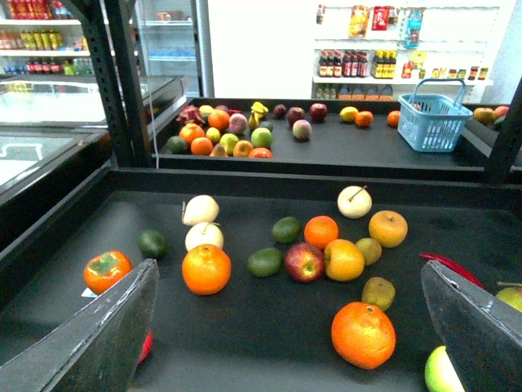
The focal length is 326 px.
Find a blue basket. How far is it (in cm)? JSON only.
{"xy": [432, 123], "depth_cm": 118.6}
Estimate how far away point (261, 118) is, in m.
1.55
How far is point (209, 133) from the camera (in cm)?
131.0
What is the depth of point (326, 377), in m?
0.49
